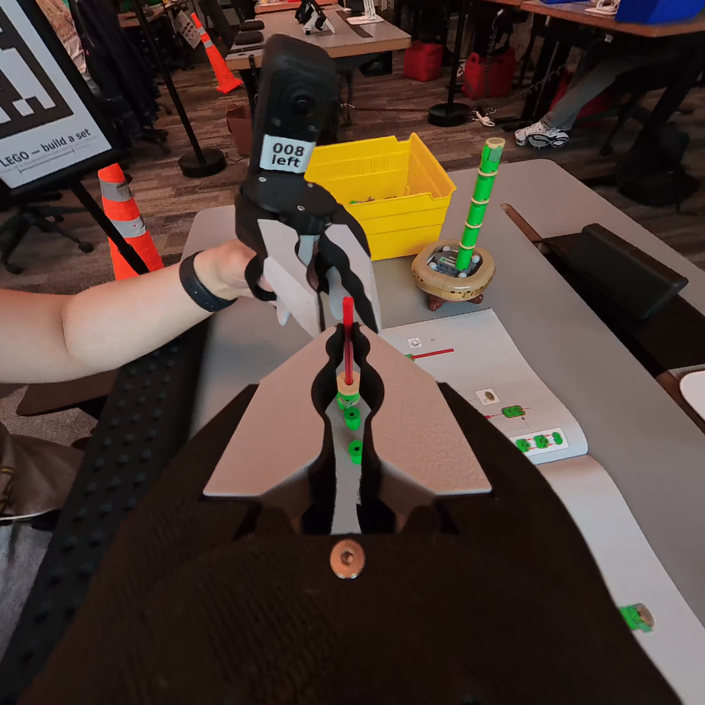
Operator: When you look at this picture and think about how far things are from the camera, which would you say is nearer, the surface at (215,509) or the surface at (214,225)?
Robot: surface at (215,509)
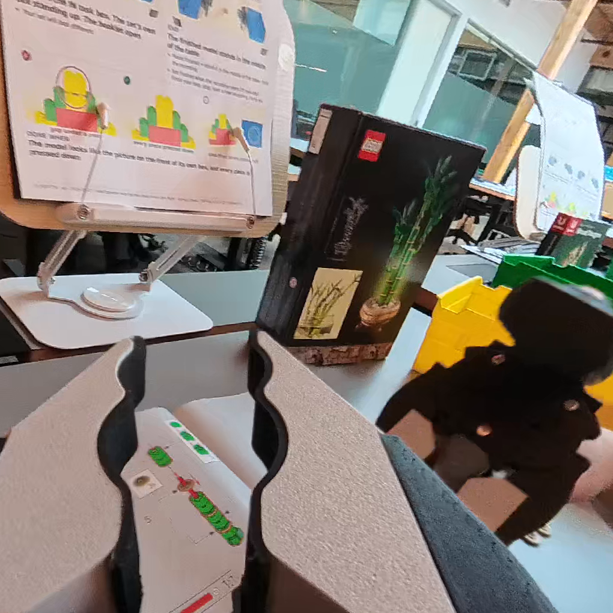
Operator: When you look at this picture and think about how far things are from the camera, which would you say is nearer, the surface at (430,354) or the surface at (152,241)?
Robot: surface at (430,354)
